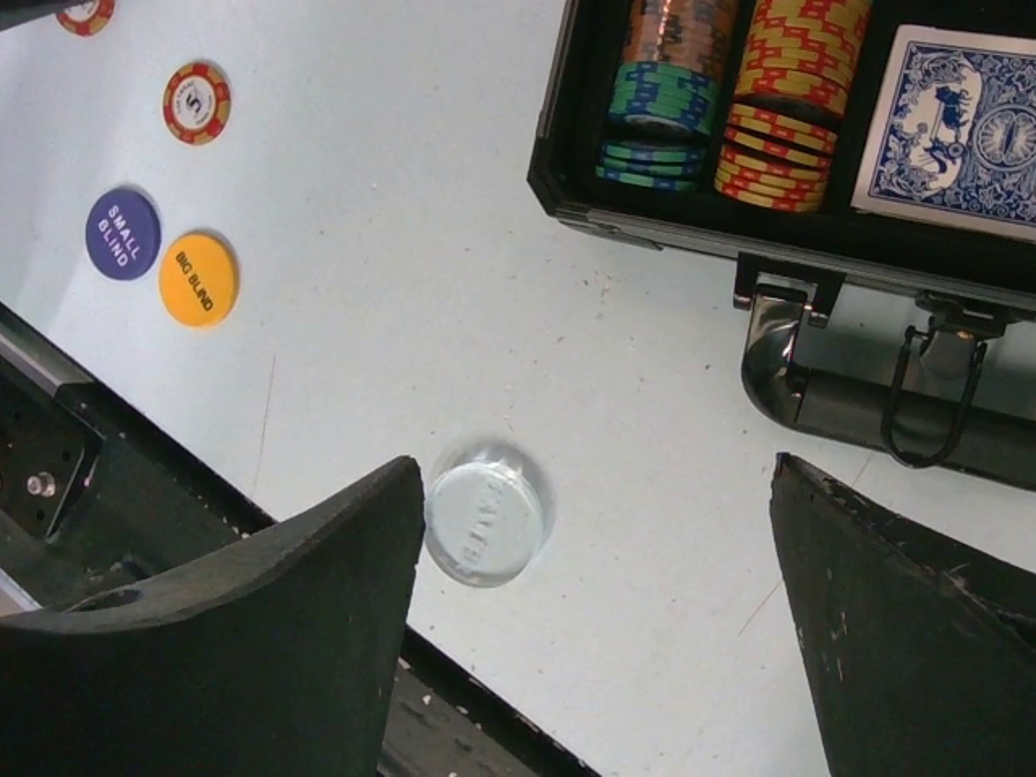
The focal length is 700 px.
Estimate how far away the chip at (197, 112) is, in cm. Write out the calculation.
True size ≈ 4.1 cm
Edges: (197, 62), (197, 144)
Size in pixels = 144 - 62 = 82 px
Distance = focal length · true size / size in pixels = 700 · 4.1 / 82 = 35.0 cm
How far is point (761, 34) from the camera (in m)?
0.238
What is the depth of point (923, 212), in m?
0.242
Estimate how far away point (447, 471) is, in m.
0.323
